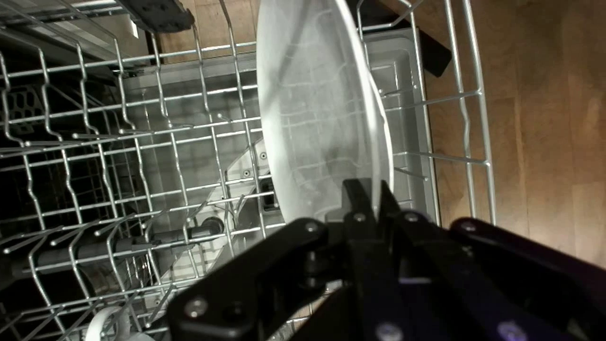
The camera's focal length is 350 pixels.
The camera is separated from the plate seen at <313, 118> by 22.7 centimetres.
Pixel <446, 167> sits 105.9 centimetres from the camera.
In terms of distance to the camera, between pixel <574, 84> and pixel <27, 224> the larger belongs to pixel <574, 84>.
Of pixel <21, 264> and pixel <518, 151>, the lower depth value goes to pixel <21, 264>.
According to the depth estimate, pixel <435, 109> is 102.0 centimetres from the camera.
